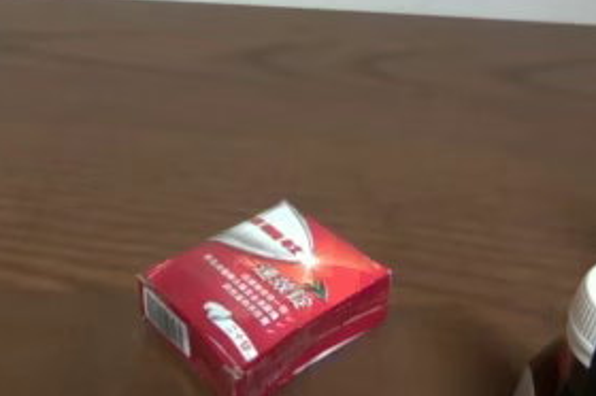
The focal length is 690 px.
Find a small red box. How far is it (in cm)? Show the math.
Location: (260, 301)
Edges: (184, 353), (342, 241)
Size in pixels = √((342 - 184)² + (353 - 241)²) = 194 px
Physical size ≈ 8.4 cm
Distance from the camera = focal length × physical size / size in pixels = 690 × 8.4 / 194 = 29.9 cm
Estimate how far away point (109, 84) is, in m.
0.503
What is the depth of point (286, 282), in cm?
28.8
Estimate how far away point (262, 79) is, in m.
0.511
